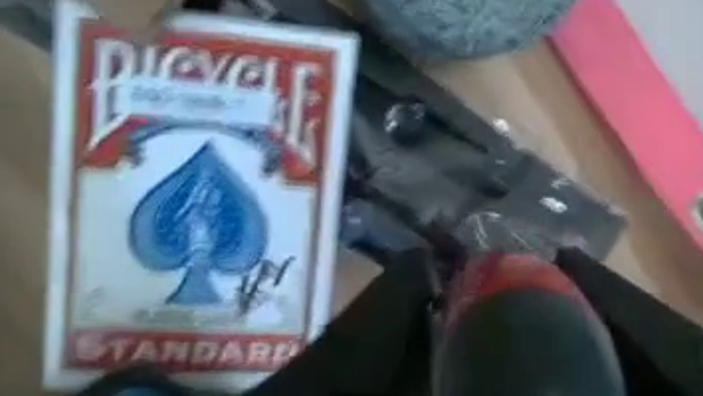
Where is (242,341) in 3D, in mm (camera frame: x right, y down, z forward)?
(-26, 36, 168)

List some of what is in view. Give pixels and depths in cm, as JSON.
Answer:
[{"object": "blue Bicycle card deck", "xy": [200, 195], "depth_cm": 16.4}]

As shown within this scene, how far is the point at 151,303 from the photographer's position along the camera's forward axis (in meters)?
0.162

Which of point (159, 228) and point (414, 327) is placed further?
point (159, 228)

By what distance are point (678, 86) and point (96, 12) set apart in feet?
0.581

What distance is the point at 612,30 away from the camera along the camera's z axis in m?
0.195

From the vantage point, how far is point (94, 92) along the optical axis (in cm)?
15.7

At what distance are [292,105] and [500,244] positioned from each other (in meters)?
0.076

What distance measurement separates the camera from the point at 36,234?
0.166 meters

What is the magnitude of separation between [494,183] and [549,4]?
0.184 feet

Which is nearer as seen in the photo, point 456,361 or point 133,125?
point 456,361

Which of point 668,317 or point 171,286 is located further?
point 171,286

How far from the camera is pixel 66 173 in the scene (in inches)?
6.28

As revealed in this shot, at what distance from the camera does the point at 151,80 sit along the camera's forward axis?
15.6cm

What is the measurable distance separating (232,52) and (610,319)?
0.115 metres

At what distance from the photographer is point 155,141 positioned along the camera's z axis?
0.159 metres

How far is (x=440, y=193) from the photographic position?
18.9 centimetres

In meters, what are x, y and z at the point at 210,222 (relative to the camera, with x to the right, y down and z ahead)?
(-0.034, 0.006, 0.165)
